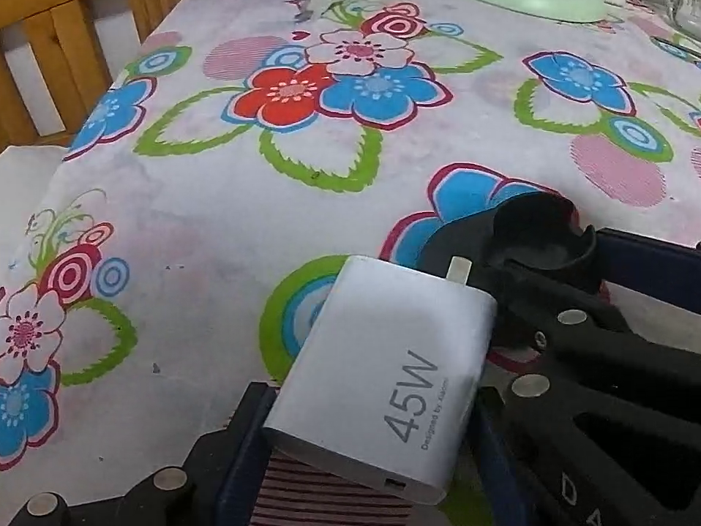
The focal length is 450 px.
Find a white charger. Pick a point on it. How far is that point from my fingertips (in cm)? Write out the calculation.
Where the fingertips would meet: at (368, 394), depth ≈ 13.1 cm
White charger: at (373, 404), depth ≈ 10.1 cm
Ahead = object depth - fingertip depth = 10.1 - 13.1 = -3.0 cm
Right of the fingertips ≈ 0.1 cm
Down from the fingertips ≈ -0.5 cm
Straight-line distance = sqrt(ahead^2 + right^2 + down^2) = sqrt((-3.0)^2 + 0.1^2 + (-0.5)^2) = 3.0 cm
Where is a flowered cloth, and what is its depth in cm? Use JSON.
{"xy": [260, 147], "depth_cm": 20.2}
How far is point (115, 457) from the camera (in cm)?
11.5
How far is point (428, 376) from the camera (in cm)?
10.6
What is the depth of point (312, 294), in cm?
15.3
